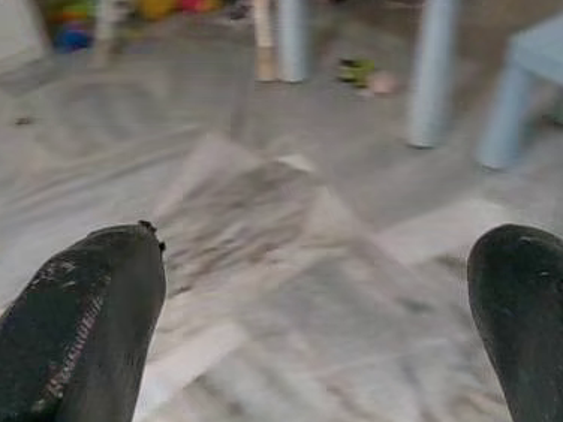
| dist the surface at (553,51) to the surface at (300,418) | 75.9 centimetres |
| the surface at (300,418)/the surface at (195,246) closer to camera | The surface at (300,418) |
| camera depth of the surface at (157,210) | 122.1 centimetres |
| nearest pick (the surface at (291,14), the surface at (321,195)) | The surface at (321,195) |
